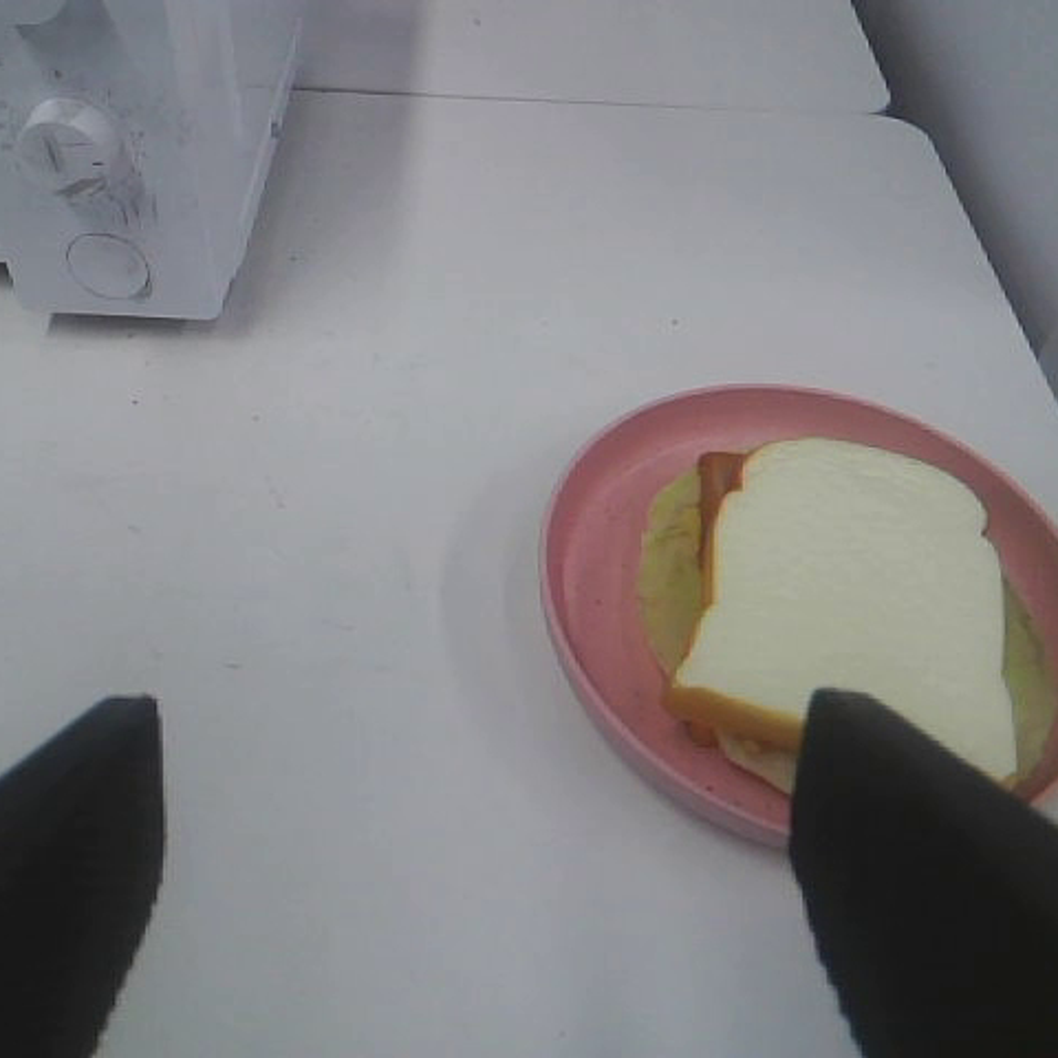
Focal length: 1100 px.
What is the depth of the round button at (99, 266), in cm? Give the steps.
Physical span ≈ 3.5 cm
Edges: (69, 266), (146, 266)
Span in the image = 146 − 69 = 77 px
Depth = focal length × physical span / span in the image = 1100 × 3.5 / 77 = 50.0 cm
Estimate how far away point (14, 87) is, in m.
0.434
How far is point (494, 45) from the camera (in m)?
0.744
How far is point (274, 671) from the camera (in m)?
0.413
